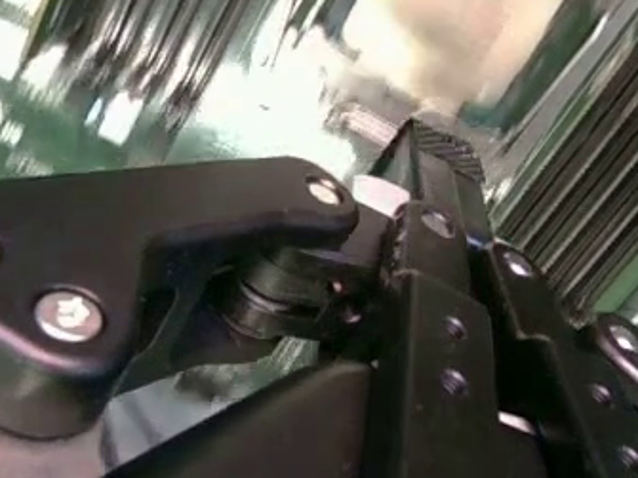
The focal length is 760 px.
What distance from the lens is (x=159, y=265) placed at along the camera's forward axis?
9.1 cm

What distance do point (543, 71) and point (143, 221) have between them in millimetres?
128

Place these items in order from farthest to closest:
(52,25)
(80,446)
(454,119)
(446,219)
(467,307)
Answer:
1. (454,119)
2. (52,25)
3. (446,219)
4. (467,307)
5. (80,446)

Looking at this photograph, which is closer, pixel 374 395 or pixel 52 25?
pixel 374 395

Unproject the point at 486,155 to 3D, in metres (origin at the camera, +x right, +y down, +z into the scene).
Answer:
(0.044, -0.022, 0.197)

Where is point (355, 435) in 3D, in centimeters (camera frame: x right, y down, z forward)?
(0.4, 2.1, 8.1)

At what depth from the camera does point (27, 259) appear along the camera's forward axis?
3.04 inches

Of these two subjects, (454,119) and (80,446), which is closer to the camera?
(80,446)

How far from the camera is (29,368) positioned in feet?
0.225

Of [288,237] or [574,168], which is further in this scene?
[574,168]

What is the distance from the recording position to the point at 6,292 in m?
0.073

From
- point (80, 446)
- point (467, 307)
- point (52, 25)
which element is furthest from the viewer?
point (52, 25)

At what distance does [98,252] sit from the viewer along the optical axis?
0.272 ft

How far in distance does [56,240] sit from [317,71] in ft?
0.389

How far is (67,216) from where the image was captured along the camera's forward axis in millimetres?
86

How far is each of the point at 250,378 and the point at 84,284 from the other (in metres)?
0.175

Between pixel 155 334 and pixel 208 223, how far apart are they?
0.054 ft

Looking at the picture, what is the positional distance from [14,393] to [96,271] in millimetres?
15

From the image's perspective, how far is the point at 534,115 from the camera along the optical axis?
19.1 centimetres

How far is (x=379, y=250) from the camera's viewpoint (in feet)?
0.399

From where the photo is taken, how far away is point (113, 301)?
7.8 cm

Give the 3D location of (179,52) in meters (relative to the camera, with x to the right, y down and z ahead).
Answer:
(-0.035, -0.047, 0.192)
